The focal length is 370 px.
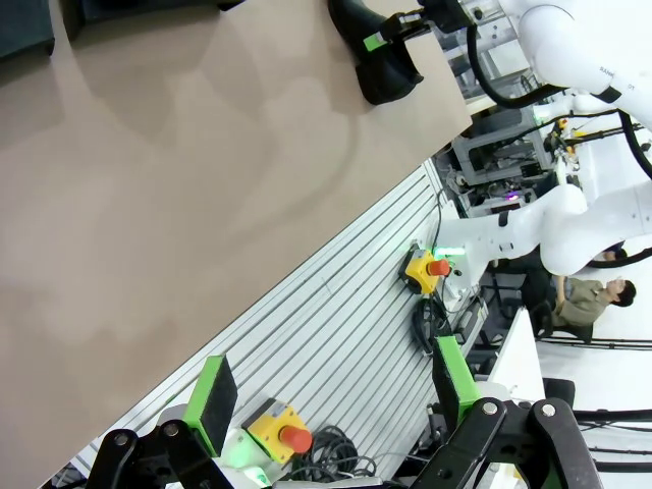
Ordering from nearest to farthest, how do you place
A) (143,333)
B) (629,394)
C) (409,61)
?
(143,333)
(409,61)
(629,394)

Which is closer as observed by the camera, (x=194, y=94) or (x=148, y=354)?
(x=148, y=354)

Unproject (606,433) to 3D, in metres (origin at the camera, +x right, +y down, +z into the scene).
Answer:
(1.850, 1.214, 1.724)

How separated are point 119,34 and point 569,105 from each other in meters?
2.76

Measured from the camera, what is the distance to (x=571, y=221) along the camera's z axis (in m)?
0.67

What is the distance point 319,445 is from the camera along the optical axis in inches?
24.56

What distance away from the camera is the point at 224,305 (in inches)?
15.96

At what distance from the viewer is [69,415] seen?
270 mm

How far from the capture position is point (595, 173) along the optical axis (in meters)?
2.18

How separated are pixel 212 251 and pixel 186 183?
8.1 cm

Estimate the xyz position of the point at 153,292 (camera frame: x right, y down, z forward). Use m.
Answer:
(-0.179, 0.044, 0.350)

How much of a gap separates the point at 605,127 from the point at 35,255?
3000 mm

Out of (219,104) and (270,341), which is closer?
(219,104)

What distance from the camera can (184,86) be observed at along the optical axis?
1.276ft

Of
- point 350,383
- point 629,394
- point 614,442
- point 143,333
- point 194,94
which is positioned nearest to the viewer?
point 143,333

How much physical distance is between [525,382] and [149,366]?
123.6 centimetres

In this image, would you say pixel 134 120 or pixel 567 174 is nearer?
pixel 134 120

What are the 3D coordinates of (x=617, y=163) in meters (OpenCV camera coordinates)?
(2.098, -0.629, 2.035)

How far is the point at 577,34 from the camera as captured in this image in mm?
318

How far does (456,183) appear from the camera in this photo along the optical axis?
8.578 feet

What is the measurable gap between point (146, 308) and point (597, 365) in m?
3.03

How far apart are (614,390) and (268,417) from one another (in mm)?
2689

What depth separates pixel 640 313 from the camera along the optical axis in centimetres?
220.0
